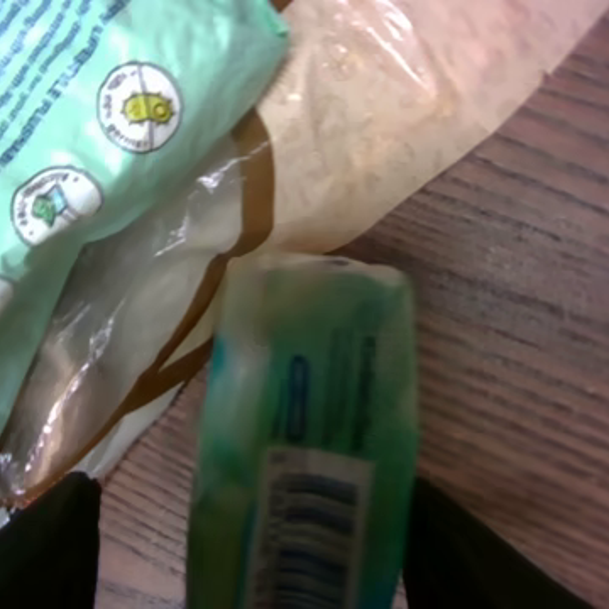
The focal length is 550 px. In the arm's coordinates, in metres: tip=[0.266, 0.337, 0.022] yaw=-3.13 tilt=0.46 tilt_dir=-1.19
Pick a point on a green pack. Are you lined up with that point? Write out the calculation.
Green pack: pixel (308, 430)
Where the gripper would land: (261, 503)
Offset right in the image ≈ 0.009 m
Offset up in the image ≈ 0.016 m
Image right, in the arm's axes = (cos(yaw), sin(yaw)) = (cos(-3.13), sin(-3.13)) = (-1.000, -0.012)
Image up, in the arm's axes = (-sin(yaw), cos(yaw)) = (0.012, -1.000)
Move = offset right * image right + offset up * image up = 0.009 * (-1.000, -0.012) + 0.016 * (0.012, -1.000) = (-0.009, -0.016) m
Target = tip + move = (0.266, 0.337) + (-0.009, -0.016) = (0.257, 0.321) m
Distance to move = sqrt((-0.009)^2 + (-0.016)^2) = 0.018 m
Lined up (within 0.02 m)? 0.018 < 0.02, so yes
